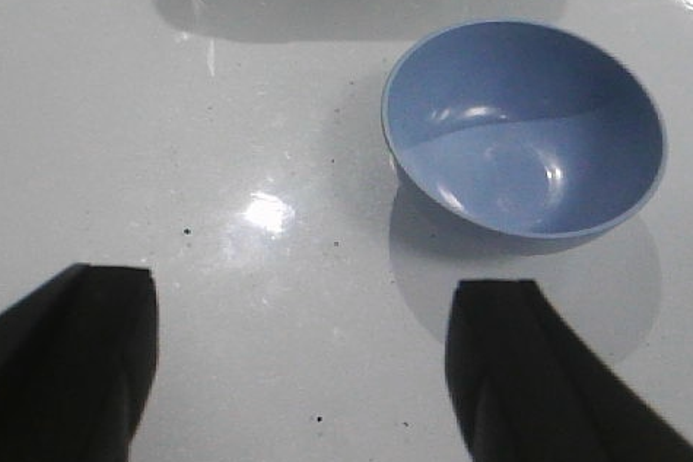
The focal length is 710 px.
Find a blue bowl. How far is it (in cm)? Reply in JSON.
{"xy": [517, 123], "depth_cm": 40.7}
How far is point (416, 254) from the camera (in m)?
0.37
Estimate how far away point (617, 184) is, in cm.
35.1
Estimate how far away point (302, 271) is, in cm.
36.2
